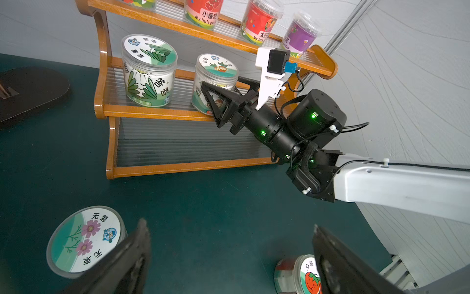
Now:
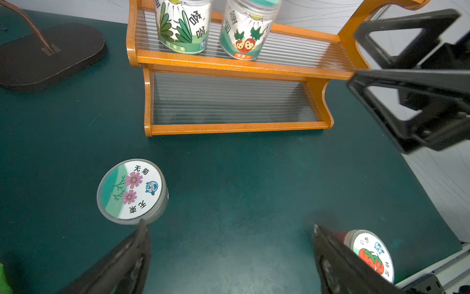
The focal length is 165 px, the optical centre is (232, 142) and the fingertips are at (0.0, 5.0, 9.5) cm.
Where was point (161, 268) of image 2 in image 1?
out of view
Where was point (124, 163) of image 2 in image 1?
[81, 211]
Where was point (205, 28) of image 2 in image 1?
[168, 88]
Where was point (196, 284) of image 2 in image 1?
out of view
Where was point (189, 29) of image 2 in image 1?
[154, 89]
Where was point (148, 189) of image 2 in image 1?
[105, 236]
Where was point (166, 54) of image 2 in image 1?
[132, 108]
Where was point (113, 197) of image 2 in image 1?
[66, 249]
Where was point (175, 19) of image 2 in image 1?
[142, 83]
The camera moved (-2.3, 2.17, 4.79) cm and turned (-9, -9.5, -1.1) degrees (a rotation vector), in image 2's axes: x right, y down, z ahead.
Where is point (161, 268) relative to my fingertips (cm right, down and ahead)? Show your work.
Same point in image 1: out of view, so can't triangulate
Depth by eye ~ 26.7 cm
Right of the camera ~ -11.5 cm
Down from the camera ~ 19.2 cm
Offset = (right, down, depth) - fingertips = (-11.5, 19.2, 26.7) - (0.0, 5.0, 9.5) = (-11.5, 14.2, 17.2) cm
Between the fingers? no
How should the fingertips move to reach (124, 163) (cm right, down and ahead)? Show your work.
Same point in image 1: (81, 211)
Lens distortion: small, but non-square pixels can throw off triangulation
Depth by eye ~ 24.0 cm
Right of the camera ~ -15.7 cm
Down from the camera ~ 2.9 cm
Offset = (right, down, depth) - fingertips = (-15.7, 2.9, 24.0) - (0.0, 5.0, 9.5) = (-15.7, -2.1, 14.5) cm
Between the fingers? no
